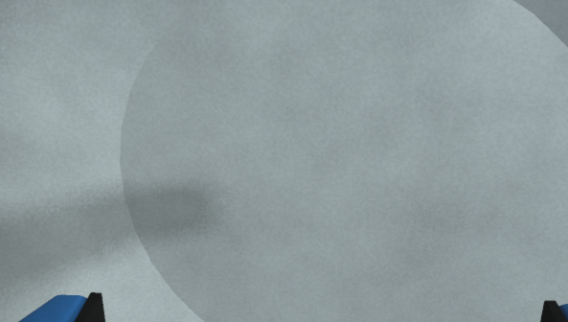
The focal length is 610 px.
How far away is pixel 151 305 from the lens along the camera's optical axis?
181mm

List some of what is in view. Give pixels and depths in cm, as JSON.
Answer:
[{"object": "plate", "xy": [320, 128], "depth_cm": 14.6}]

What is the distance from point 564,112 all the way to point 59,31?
0.115 m

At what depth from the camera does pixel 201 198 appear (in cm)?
16.3

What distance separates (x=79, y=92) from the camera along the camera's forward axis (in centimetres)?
15.1

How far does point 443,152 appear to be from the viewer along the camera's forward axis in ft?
0.465

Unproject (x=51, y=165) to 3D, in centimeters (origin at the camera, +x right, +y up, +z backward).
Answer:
(-6.1, -0.1, -16.1)

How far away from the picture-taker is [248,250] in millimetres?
167

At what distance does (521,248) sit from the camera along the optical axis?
0.489 feet

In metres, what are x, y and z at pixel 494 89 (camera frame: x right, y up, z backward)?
(0.046, 0.016, -0.132)

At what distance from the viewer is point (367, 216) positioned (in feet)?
0.506

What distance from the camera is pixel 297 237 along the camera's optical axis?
16.2 cm
